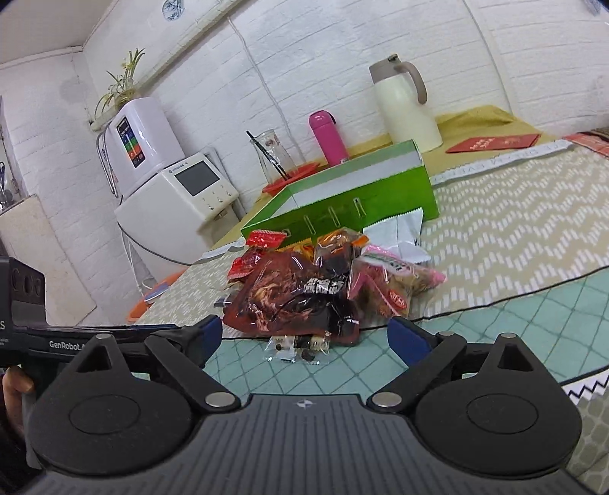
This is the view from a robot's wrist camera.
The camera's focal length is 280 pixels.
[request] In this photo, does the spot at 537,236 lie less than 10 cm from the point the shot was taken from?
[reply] no
